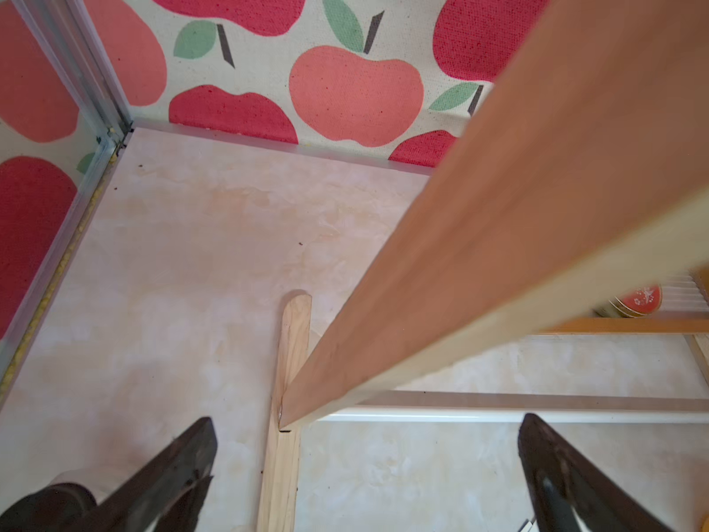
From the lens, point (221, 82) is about 15.3 in away.
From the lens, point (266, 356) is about 12.2 in away.
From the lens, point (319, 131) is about 18.0 in away.
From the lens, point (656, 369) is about 15.8 in away.
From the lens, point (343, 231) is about 15.7 in away.
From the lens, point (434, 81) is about 15.6 in away.
